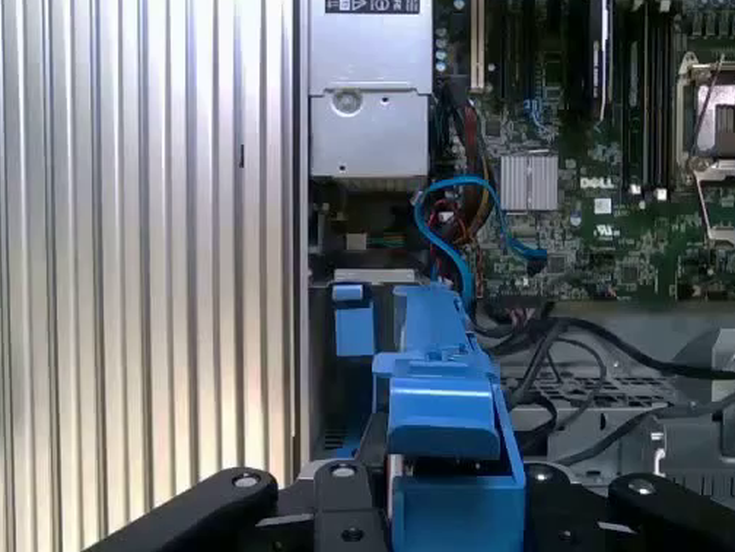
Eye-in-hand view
(1) Depth order question: does point (570, 267) come after point (375, 3) going away from the camera? True or false?
Solution: true
(2) Point (304, 9) vs point (665, 5): is the first one farther from the camera? True or false?
Solution: false
(3) If I'm looking through this camera, how far away is point (732, 38)? Reply in plain English.
Solution: Estimated at 0.432 metres.
(4) Let me know the depth of point (156, 91). Reply in plain English.
Solution: I'd say 0.466 metres.
(5) Tell me the distance from the viewpoint to point (279, 342). Reply in plain English.
Solution: Its depth is about 0.474 metres.
